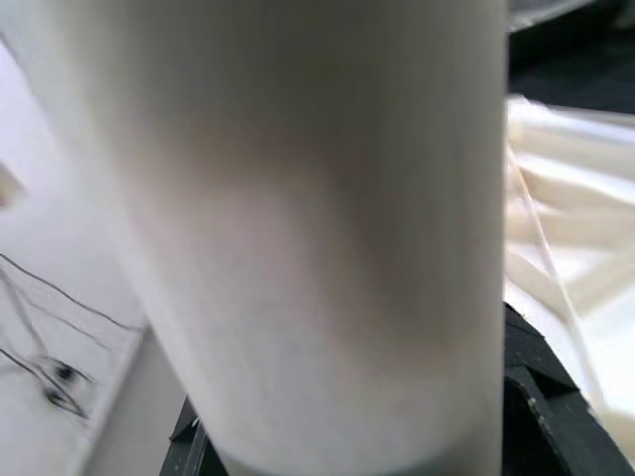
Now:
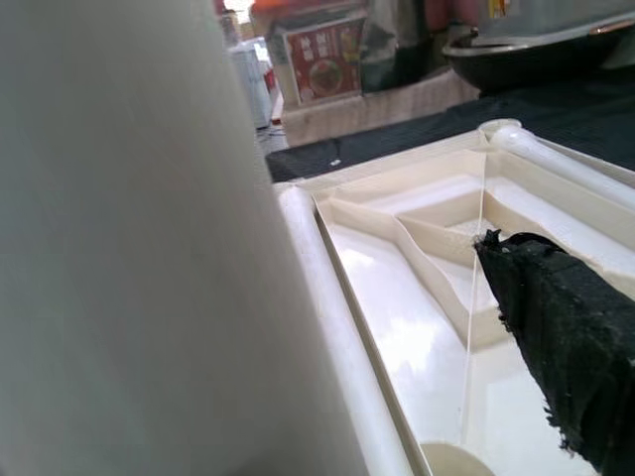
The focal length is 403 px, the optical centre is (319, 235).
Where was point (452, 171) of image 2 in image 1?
hidden
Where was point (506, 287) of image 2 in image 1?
on the gripper
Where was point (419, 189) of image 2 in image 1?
hidden
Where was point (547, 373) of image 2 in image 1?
on the gripper
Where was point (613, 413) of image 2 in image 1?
on the gripper
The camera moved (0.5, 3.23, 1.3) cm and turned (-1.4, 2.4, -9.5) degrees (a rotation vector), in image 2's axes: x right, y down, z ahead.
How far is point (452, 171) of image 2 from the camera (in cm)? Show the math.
Same point in image 1: hidden, so can't triangulate
Depth: about 43.9 cm
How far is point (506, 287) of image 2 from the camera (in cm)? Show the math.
Same point in image 1: it moves with the camera, so can't triangulate
Depth: about 8.8 cm
